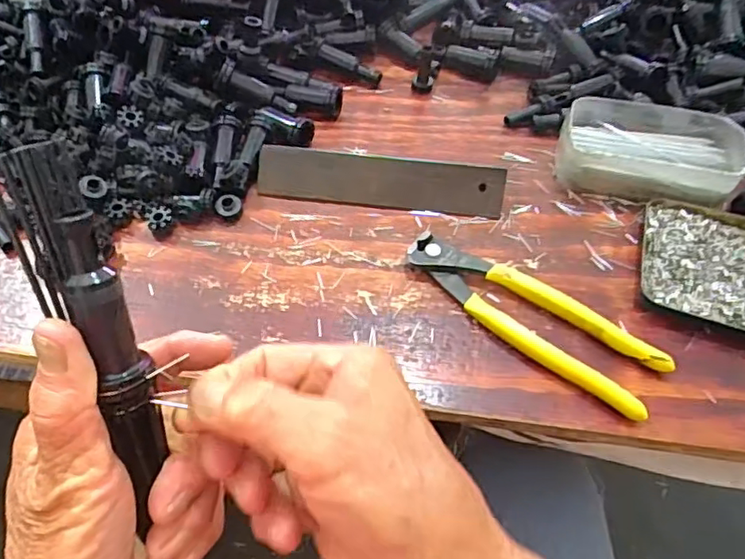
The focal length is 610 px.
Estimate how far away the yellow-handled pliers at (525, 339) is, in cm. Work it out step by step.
Edges: (406, 261), (643, 403)
Actual size across the view ≈ 17.2 cm
Size in the image = √((643 − 406)² + (403 − 261)²) = 276 px
Depth = focal length × actual size ÷ size in the image = 610 × 17.2 ÷ 276 = 38.0 cm
